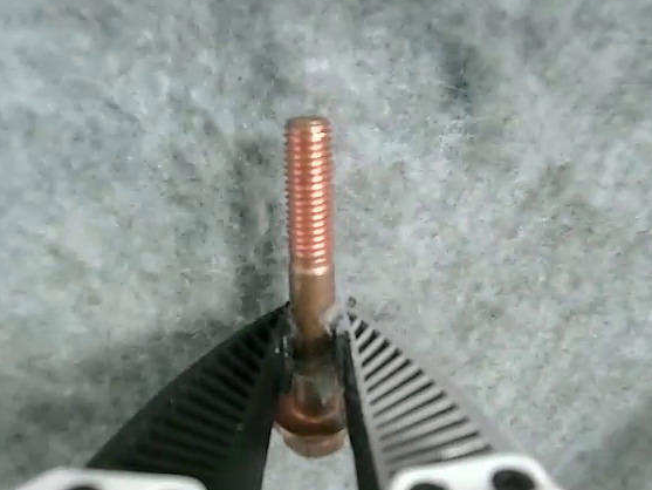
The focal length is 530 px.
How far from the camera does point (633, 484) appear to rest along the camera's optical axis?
8.42 inches

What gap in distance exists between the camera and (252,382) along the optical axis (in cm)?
10.4

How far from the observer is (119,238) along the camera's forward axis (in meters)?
0.120

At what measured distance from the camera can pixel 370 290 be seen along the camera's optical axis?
141 mm

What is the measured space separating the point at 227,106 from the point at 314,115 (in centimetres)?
1.9

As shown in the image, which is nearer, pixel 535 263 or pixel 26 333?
pixel 26 333

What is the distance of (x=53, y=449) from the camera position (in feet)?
0.471

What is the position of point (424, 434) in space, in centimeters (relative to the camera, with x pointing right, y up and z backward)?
(1.6, -3.0, -8.5)

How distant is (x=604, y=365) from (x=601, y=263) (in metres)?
0.042

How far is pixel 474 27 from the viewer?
115mm

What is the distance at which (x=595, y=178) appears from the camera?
0.140 metres

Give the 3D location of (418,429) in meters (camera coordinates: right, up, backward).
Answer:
(0.015, -0.030, -0.086)

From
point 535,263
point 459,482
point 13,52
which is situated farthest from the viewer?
point 535,263

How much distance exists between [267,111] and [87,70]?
3.6 cm

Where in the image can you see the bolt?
[308, 198]

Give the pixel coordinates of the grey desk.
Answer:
(536,138)

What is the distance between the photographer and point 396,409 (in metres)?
0.091

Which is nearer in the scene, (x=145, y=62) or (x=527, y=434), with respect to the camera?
(x=145, y=62)

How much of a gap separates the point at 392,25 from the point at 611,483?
19.8 cm
